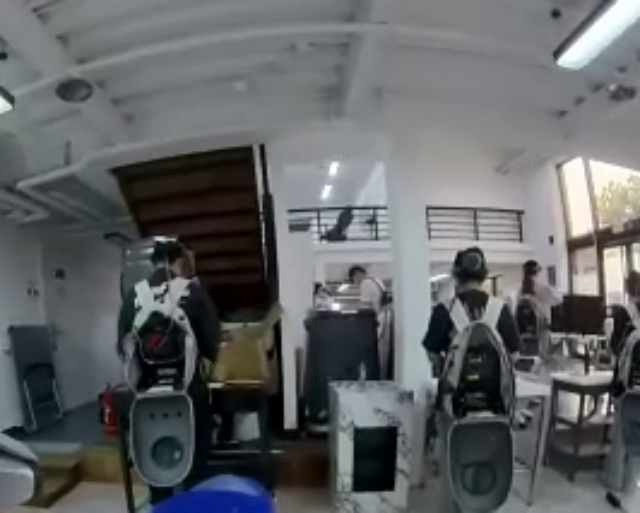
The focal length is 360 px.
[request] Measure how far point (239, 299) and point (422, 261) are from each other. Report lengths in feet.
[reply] 7.8 ft
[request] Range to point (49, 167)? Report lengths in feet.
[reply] 9.2 ft
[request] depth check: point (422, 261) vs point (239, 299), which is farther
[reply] Point (239, 299)
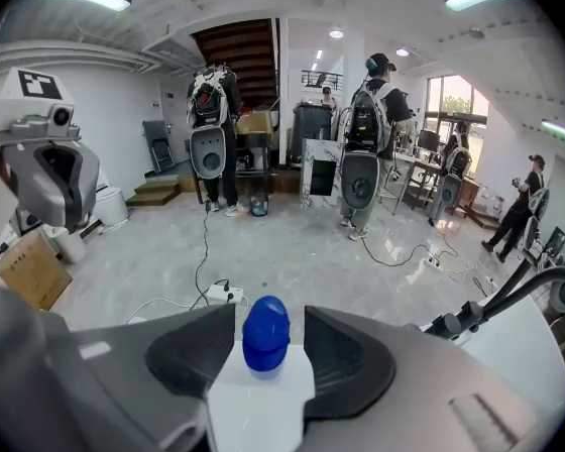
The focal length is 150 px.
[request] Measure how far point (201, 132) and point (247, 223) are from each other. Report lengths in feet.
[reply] 3.3 ft
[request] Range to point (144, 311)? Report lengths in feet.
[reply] 2.2 ft
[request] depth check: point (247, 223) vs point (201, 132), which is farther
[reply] Point (247, 223)
